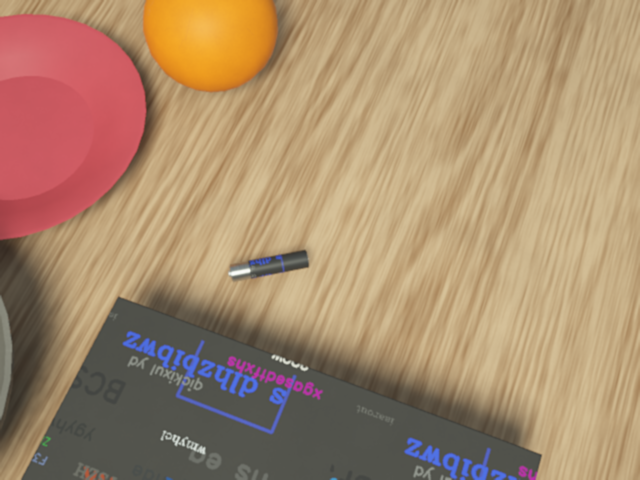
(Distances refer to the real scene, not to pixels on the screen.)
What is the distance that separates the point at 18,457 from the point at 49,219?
0.422 feet

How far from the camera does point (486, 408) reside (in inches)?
17.06

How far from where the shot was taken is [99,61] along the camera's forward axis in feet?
1.685

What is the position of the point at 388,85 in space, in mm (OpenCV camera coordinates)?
(44, -99, 525)

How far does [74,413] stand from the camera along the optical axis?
0.385 meters

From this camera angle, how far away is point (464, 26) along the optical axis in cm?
54.6

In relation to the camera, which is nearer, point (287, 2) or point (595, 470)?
point (595, 470)

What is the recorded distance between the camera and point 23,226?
0.459m

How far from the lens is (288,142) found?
50.6cm

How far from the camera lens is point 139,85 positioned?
49.8 cm

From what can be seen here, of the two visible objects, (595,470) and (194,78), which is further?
(194,78)

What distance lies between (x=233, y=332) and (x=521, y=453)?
16.5cm

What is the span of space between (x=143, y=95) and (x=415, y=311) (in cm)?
20.7

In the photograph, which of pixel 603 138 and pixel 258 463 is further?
pixel 603 138

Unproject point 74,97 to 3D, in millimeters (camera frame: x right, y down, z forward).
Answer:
(-154, -89, 515)

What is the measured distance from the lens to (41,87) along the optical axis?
0.519 meters

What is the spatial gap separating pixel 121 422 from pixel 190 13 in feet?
0.742

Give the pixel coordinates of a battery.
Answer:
(268, 265)
